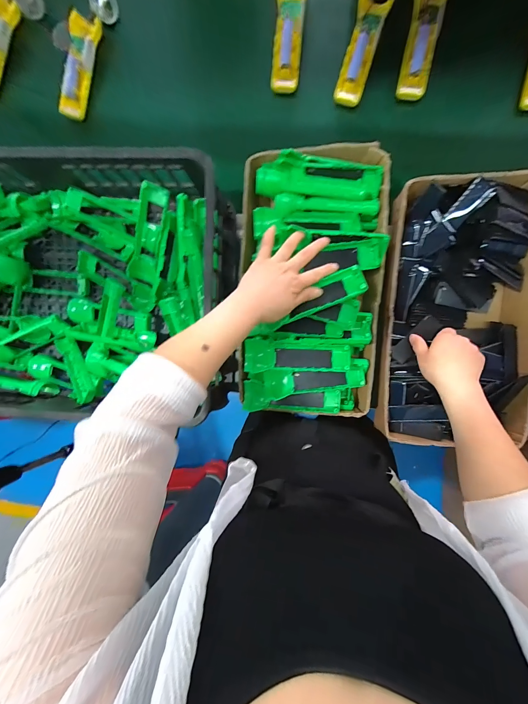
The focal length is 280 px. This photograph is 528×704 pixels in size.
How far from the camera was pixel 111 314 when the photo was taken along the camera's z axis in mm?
524

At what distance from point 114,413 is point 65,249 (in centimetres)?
49.4

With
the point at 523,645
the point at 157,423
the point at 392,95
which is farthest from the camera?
the point at 392,95

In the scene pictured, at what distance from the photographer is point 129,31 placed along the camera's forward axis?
0.585 m

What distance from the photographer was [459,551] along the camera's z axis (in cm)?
21.1

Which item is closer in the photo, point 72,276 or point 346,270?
point 346,270

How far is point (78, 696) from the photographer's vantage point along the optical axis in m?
0.123

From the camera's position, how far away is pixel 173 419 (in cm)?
28.2

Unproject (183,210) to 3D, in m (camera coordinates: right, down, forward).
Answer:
(-0.136, -0.239, 0.529)

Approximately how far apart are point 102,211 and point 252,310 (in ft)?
1.392

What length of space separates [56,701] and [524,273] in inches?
26.75

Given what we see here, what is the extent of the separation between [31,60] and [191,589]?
2.991 feet

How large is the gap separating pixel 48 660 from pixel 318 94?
0.773 metres

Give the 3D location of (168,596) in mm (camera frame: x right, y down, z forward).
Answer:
(-60, 158, 167)

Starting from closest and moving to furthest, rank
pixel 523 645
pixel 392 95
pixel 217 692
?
pixel 217 692 → pixel 523 645 → pixel 392 95

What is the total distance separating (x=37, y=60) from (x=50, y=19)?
7.2cm

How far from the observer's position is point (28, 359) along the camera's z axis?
60.0cm

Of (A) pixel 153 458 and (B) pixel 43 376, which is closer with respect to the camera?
(A) pixel 153 458

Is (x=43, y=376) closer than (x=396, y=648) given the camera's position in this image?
No

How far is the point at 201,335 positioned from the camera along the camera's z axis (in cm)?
32.3

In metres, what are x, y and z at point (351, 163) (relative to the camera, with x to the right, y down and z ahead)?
(0.137, -0.278, 0.447)

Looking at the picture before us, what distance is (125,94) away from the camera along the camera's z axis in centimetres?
59.1

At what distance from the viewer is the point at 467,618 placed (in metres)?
0.165
